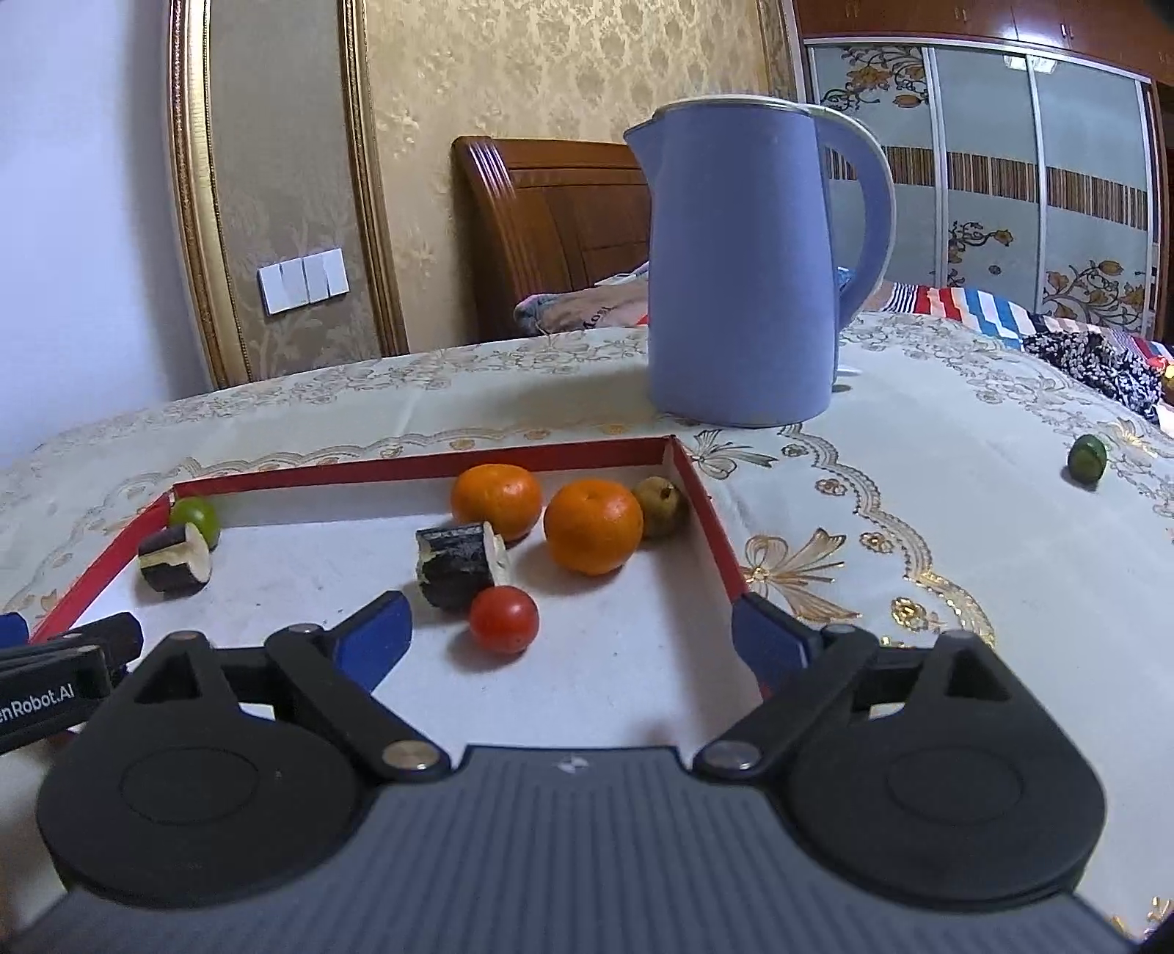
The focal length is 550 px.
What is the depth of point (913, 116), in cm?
232.7
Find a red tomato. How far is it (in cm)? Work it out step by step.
Location: (503, 614)
Opposite edges: (469, 620), (538, 620)
Size in the image = 538 − 469 = 69 px
Real size ≈ 2.6 cm
Depth = focal length × real size / size in the image = 550 × 2.6 / 69 = 20.7 cm
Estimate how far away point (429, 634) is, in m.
0.22
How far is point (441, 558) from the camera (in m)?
0.21
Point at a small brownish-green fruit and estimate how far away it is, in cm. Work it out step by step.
Location: (666, 508)
Opposite edges: (655, 476), (669, 534)
Size in the image = √((669 − 655)² + (534 − 476)²) = 60 px
Real size ≈ 2.8 cm
Depth = focal length × real size / size in the image = 550 × 2.8 / 60 = 25.7 cm
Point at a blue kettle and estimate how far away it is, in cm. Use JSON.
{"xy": [748, 303], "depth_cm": 34.6}
